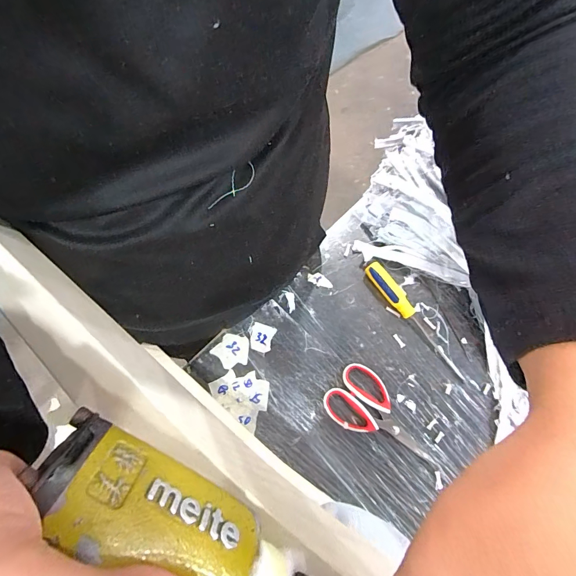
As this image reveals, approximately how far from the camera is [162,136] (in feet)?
0.702

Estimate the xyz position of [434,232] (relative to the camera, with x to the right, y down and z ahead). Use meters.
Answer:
(0.244, -0.093, 0.600)

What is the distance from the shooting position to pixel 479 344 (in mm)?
623

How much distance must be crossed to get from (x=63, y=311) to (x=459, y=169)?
257mm

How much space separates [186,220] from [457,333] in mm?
539

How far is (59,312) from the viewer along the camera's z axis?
211 mm

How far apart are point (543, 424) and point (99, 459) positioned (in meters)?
0.156

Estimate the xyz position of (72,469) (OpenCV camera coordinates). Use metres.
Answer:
(-0.075, 0.063, 0.125)

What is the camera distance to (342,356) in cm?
61.8

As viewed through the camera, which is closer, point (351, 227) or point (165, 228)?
point (165, 228)

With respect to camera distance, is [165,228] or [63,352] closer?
[63,352]

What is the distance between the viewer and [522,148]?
0.184m

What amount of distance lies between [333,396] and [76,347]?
0.464m

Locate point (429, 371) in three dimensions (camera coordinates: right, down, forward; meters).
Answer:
(0.241, 0.142, 0.613)

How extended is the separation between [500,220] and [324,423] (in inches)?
18.82

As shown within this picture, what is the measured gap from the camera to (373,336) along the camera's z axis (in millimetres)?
632

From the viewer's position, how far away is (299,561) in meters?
0.157

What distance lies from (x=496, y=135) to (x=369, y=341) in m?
0.464

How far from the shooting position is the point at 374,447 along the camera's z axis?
577 mm

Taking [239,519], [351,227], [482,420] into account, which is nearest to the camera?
[239,519]

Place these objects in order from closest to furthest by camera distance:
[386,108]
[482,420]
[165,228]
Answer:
[165,228]
[482,420]
[386,108]

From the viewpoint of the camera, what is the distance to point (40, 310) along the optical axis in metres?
0.214

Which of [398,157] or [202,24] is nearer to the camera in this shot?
[202,24]
